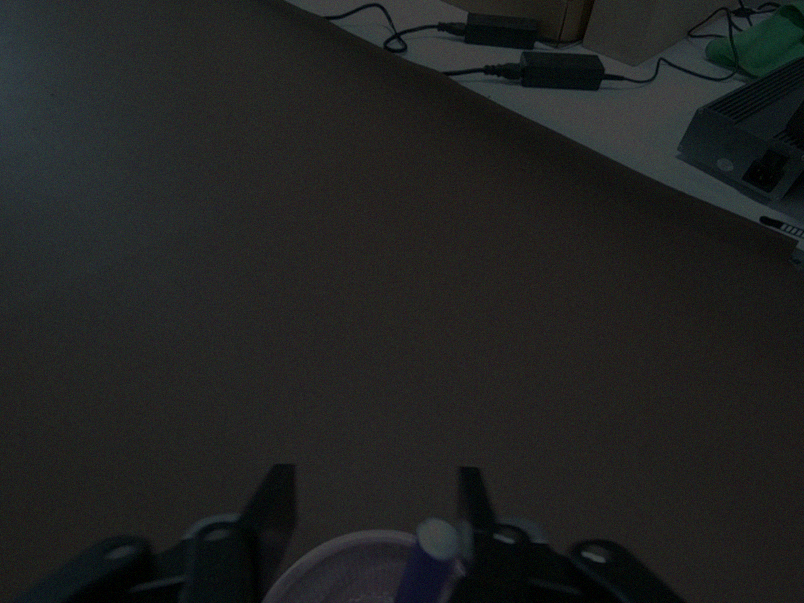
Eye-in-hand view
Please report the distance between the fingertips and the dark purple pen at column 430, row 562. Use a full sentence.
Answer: The separation between the fingertips and the dark purple pen at column 430, row 562 measures 2.9 cm.
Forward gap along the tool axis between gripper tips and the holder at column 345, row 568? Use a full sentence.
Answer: Only counting the approach direction, the holder at column 345, row 568 is forward of the fingertip plane by 7.3 cm.
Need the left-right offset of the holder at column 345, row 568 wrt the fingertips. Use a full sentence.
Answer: The off-center distance of the holder at column 345, row 568 from the gripper centerline is 2.0 cm left.
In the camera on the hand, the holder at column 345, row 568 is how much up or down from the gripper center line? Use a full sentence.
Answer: Measured in the wrist cam image, the holder at column 345, row 568's vertical distance from the end effector's aim line is 7.6 cm down.
